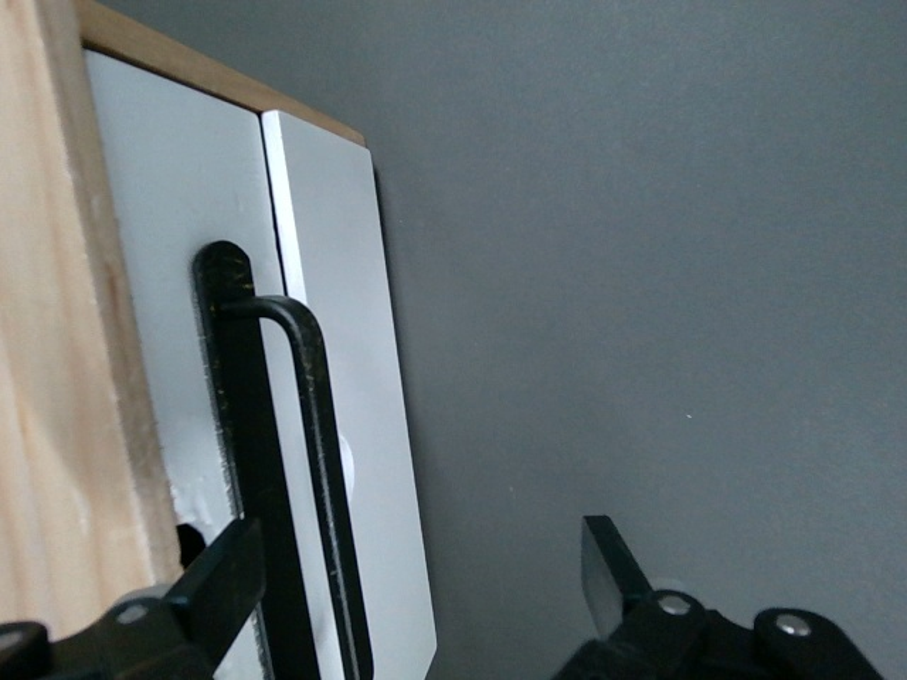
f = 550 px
* **wrist frame vert delta from the gripper's centerline to the handle seen at (231, 305):** up by 7 cm
* **the handle seen at (231, 305) L/R of the fingertips:** left
* **the handle seen at (231, 305) forward offset from the fingertips along the gripper's axis:** 3 cm
